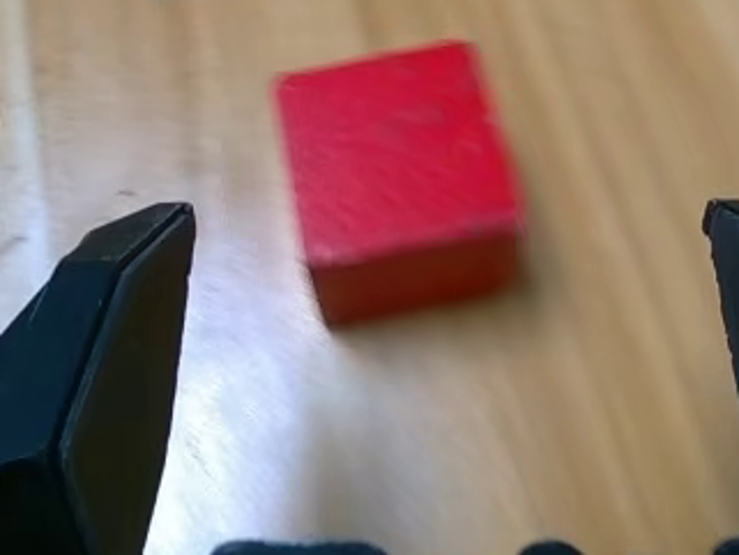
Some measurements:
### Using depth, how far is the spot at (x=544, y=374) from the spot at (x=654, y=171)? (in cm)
Roughly 5.4 centimetres.

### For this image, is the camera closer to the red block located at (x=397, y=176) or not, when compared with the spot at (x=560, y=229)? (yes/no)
Yes.

